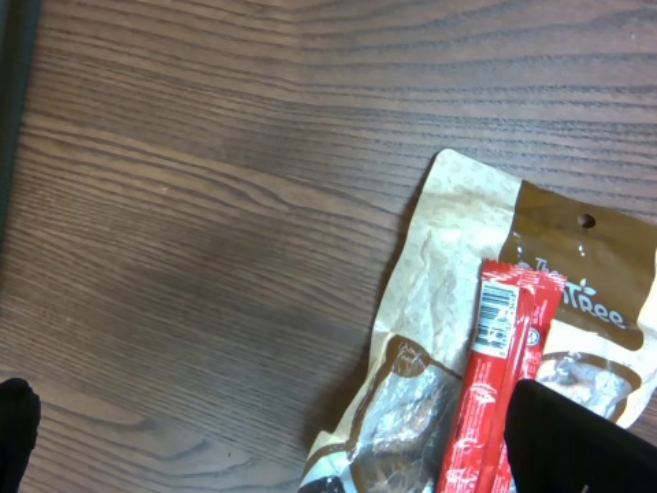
Input: How far forward of the tool tip is the packet seen at (623,341), along the tool axis (mm)?
Output: 93 mm.
Input: Lateral shift needed to align the end effector with the packet seen at (623,341) (mm)?
Output: Right by 167 mm.
